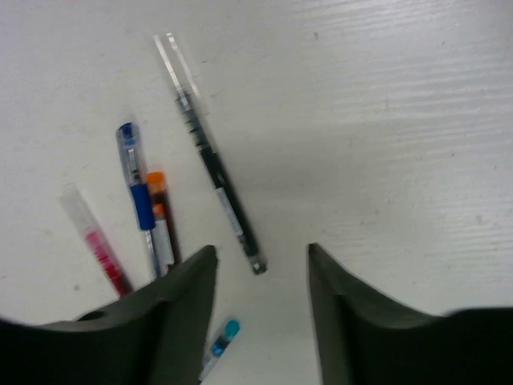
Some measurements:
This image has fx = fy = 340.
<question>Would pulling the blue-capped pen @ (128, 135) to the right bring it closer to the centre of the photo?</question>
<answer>yes</answer>
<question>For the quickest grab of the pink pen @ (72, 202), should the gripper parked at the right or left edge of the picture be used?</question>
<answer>left</answer>
